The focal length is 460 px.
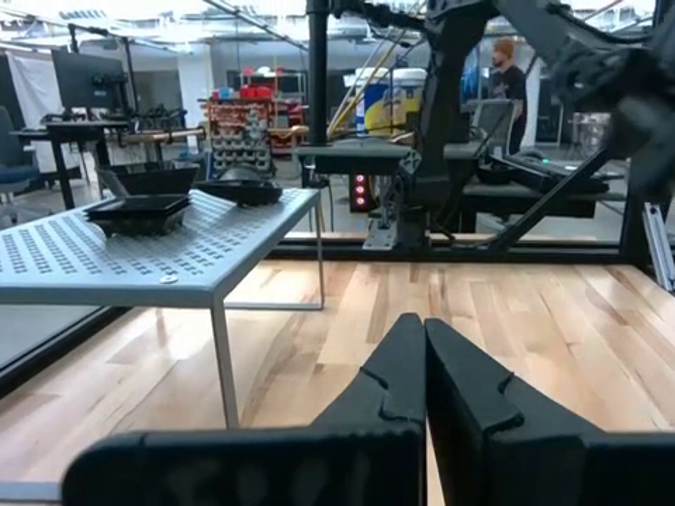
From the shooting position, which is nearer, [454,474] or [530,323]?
[454,474]

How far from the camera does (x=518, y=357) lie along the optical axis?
0.490 metres

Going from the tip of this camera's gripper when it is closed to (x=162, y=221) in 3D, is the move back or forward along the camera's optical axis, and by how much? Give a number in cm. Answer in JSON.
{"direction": "forward", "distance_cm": 28.2}

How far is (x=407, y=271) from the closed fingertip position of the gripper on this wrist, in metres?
0.645

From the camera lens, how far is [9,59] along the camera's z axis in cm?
401.3

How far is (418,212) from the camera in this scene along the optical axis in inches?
30.54

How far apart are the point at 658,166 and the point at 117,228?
40.7cm

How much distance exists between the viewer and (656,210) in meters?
0.704

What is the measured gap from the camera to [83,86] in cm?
349.0

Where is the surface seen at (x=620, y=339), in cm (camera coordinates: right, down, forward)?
(34.2, 10.5, 51.3)

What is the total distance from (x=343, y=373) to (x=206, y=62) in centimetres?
406.0

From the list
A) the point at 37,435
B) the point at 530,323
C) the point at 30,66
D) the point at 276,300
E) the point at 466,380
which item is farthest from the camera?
the point at 30,66

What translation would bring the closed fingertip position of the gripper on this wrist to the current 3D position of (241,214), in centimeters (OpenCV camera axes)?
(-11.2, -5.7, 33.9)

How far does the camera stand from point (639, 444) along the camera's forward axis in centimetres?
3.4

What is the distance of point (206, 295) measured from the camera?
27.1 cm

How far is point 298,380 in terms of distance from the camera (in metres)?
0.468

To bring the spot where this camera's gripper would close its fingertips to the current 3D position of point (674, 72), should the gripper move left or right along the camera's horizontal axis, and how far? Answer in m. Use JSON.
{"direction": "right", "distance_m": 0.244}

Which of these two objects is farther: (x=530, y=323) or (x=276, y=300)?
(x=276, y=300)

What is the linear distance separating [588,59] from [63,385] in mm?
589

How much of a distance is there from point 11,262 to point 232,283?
5.73 inches

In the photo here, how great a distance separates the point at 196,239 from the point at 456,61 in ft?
1.423

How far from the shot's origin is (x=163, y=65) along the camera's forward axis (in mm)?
4033

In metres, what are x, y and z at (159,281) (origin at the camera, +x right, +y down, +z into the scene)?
(-0.103, 0.017, 0.278)

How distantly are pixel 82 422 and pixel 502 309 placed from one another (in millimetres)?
489

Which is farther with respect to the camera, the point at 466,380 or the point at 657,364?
the point at 657,364

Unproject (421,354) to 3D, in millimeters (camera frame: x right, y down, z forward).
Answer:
(15, 19, 82)

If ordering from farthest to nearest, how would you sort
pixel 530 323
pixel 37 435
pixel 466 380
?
pixel 530 323 > pixel 37 435 > pixel 466 380
